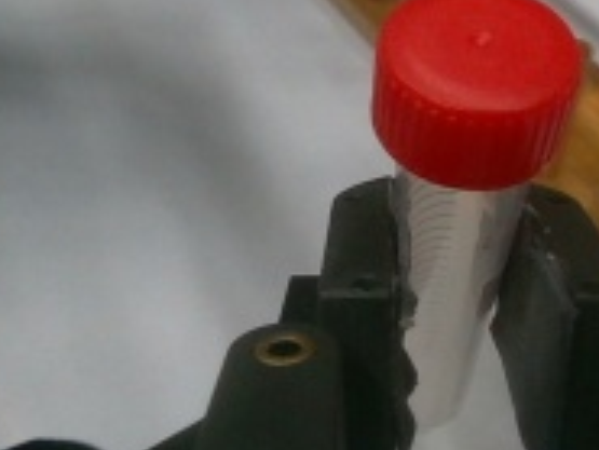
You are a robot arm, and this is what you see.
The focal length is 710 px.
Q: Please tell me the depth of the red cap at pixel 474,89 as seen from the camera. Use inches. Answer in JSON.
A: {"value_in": 2.1}
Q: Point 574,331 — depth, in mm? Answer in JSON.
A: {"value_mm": 70}
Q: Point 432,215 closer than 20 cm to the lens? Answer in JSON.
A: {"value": true}
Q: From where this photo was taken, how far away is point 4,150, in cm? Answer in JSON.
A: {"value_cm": 30.2}
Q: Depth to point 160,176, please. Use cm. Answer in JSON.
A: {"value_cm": 28.6}
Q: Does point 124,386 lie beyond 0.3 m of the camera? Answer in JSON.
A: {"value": false}
